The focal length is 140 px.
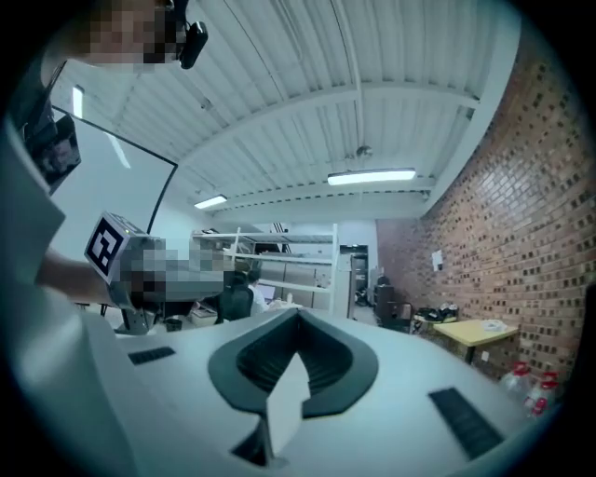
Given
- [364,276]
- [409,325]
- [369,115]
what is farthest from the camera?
[364,276]

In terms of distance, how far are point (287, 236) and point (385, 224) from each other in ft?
16.10

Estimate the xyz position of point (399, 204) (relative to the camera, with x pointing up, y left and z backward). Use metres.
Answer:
(0.594, -2.042, -2.362)

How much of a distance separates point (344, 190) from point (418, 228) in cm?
189.7

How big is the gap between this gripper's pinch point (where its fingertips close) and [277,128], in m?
2.06

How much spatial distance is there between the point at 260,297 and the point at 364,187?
251.1 cm

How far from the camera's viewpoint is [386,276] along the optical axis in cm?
487.8

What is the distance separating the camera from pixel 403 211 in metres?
2.32

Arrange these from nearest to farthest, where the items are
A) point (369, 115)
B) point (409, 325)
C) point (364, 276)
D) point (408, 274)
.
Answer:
point (369, 115) < point (409, 325) < point (408, 274) < point (364, 276)

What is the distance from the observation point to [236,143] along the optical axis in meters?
1.81

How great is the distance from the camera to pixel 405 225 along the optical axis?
127.53 inches

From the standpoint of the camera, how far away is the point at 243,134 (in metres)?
1.67

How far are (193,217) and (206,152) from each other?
241.0cm

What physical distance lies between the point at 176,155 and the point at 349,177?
3.08m

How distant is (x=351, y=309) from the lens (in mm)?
3214

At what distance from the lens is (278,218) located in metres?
3.41

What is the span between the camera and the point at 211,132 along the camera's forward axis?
1.60 m

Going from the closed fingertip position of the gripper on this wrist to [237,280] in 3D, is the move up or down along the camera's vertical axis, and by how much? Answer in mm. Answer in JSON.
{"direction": "down", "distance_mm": 402}

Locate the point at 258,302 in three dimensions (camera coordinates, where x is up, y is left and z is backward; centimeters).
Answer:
(-72.8, 40.7, -139.3)

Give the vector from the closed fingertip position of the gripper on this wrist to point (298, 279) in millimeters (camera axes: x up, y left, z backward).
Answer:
(-1192, -66, -3632)

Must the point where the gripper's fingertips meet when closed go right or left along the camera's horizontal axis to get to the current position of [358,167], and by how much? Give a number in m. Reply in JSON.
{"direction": "right", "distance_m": 1.032}

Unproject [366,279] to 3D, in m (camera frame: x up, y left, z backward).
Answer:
(-2.469, -3.818, -6.966)

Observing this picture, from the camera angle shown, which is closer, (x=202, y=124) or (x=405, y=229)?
(x=202, y=124)

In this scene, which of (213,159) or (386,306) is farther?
(386,306)

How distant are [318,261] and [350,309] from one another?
6.766 ft

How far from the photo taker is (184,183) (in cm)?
272.9
